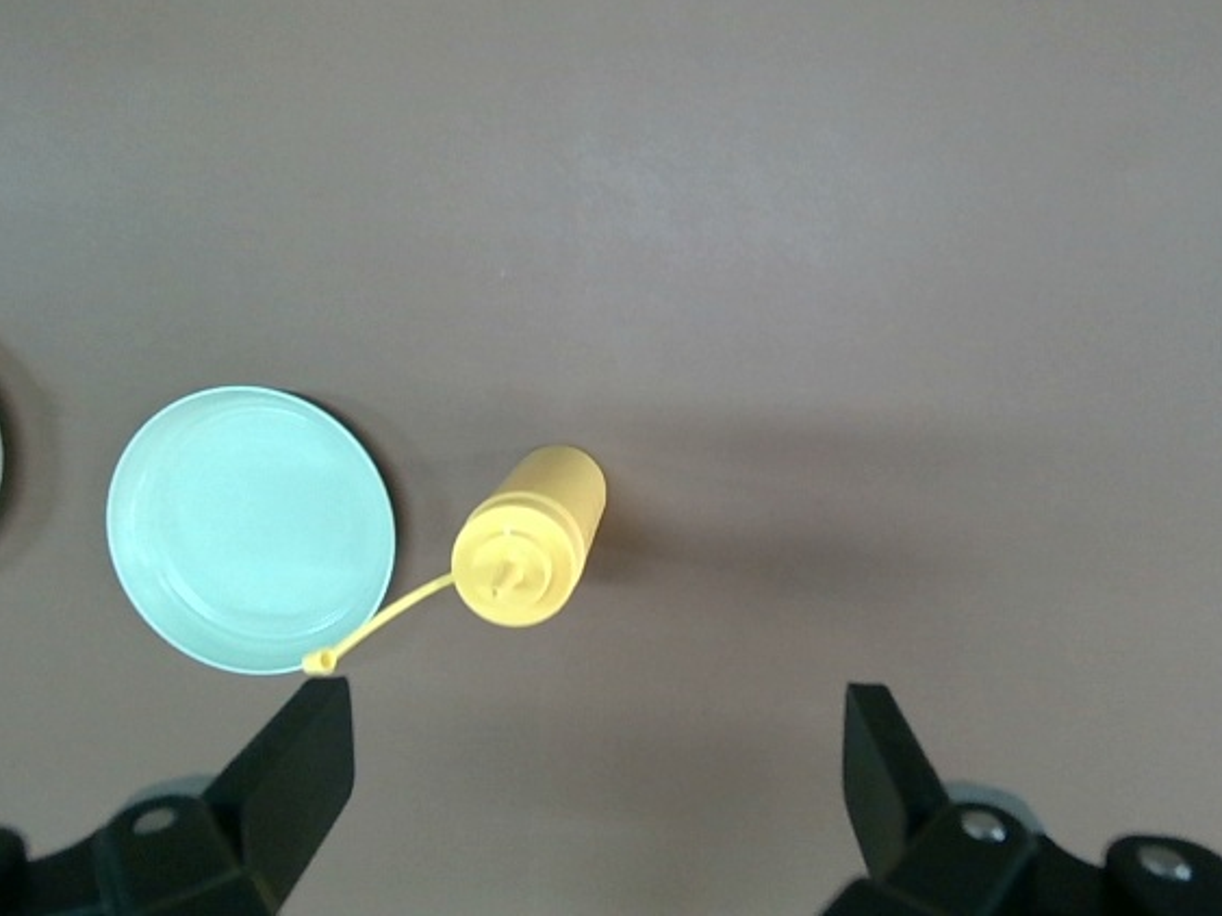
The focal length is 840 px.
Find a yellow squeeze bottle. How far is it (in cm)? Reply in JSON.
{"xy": [522, 545], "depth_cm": 39.9}
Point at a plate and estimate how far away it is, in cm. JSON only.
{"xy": [248, 513], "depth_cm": 57.7}
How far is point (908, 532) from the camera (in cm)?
56.0
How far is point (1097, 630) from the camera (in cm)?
56.2
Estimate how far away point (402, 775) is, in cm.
60.3
